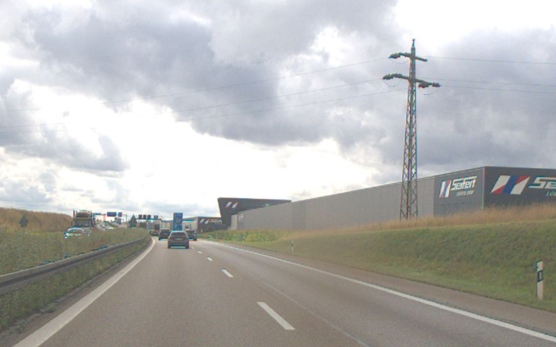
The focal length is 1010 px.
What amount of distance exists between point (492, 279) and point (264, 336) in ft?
64.4

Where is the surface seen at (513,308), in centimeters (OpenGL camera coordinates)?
(499, -274, -2181)

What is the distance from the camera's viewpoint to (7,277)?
15.7m

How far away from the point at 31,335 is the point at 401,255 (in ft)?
119

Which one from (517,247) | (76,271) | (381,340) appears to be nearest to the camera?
(381,340)

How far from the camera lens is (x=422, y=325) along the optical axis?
1684 cm

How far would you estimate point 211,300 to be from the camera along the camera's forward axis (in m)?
22.2

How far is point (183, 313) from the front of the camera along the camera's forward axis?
61.0 feet

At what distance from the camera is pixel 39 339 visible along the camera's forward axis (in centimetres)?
1384

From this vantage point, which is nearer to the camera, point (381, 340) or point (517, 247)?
point (381, 340)

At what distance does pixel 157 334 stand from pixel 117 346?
1703 mm

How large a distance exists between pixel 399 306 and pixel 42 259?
7929 millimetres

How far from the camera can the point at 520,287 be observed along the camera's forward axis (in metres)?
29.4

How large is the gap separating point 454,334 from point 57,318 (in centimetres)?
672

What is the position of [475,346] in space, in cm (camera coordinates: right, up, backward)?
(267, -224, -1386)

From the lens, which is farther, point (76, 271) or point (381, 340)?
point (76, 271)

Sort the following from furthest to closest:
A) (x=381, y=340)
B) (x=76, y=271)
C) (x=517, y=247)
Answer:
1. (x=517, y=247)
2. (x=76, y=271)
3. (x=381, y=340)

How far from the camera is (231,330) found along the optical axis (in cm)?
1566

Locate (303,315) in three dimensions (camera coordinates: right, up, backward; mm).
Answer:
(461, -2457, -18344)

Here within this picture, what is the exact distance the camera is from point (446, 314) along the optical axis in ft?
63.7

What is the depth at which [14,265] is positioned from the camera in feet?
56.6

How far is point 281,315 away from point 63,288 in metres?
6.63
